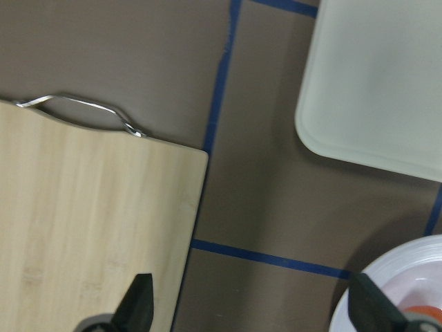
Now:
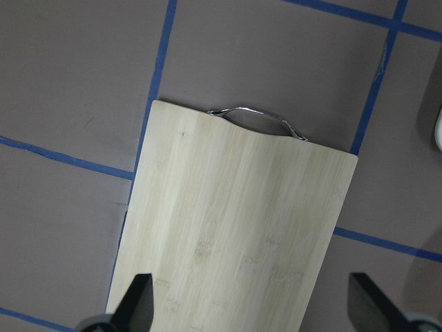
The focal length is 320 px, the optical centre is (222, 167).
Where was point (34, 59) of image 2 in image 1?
out of view
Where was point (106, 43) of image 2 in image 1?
out of view
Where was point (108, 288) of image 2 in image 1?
out of view
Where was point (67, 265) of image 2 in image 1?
out of view
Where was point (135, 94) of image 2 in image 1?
out of view
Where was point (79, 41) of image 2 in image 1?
out of view
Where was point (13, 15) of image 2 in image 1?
out of view
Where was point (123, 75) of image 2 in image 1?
out of view
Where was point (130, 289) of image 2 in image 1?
on the gripper
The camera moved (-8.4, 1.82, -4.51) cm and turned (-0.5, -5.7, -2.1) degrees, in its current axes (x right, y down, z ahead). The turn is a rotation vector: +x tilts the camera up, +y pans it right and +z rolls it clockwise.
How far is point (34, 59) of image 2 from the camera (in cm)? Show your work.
Same point in image 1: out of view, so can't triangulate
Depth by eye ≈ 37.6 cm
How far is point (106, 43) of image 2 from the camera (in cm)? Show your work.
Same point in image 1: out of view, so can't triangulate
Depth by eye ≈ 36.7 cm
